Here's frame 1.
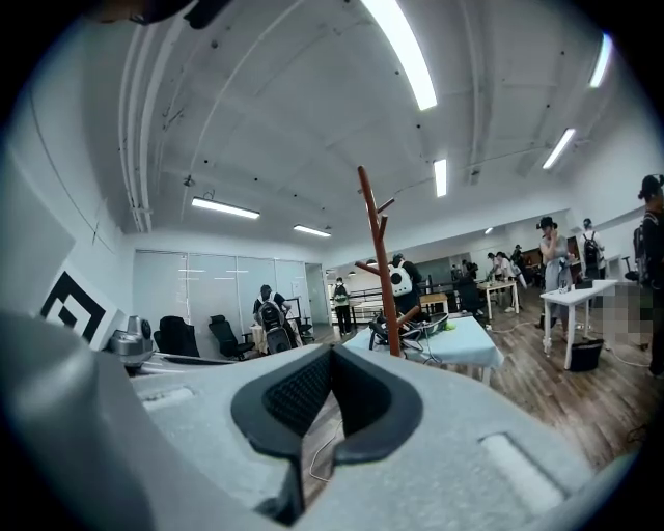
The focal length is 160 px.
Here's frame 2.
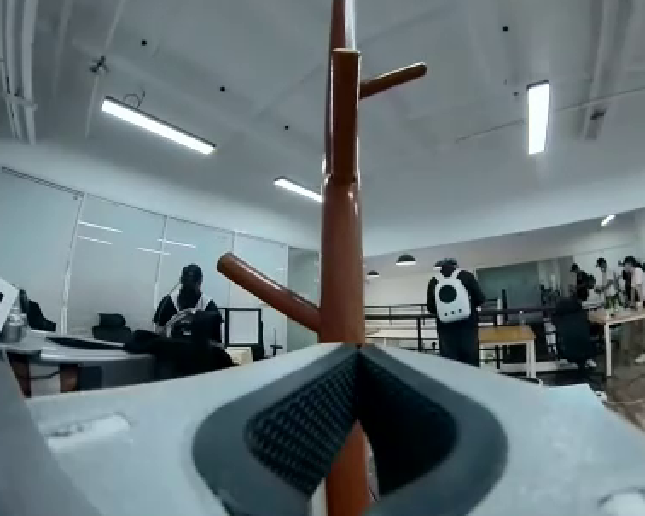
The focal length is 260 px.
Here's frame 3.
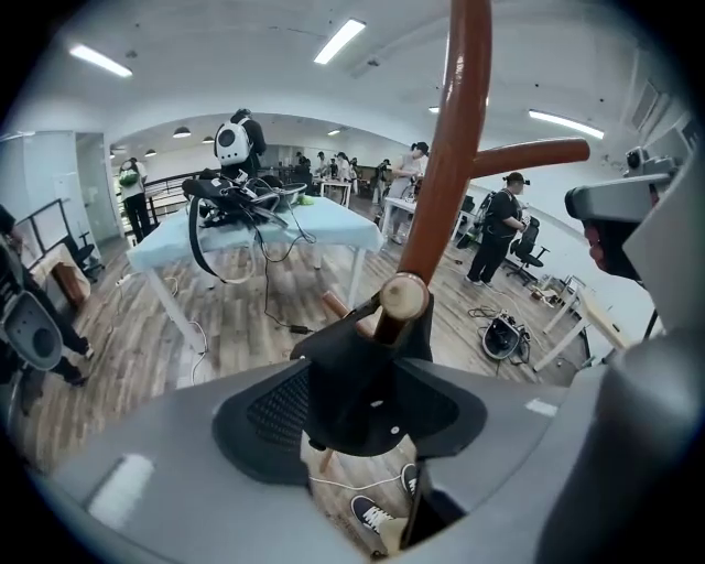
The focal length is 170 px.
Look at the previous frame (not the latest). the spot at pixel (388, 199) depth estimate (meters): 4.5
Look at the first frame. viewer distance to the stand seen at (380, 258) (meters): 0.5
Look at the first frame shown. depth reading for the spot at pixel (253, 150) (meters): 2.1
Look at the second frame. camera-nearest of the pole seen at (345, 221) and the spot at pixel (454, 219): pole seen at (345, 221)
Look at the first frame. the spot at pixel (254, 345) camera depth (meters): 2.6
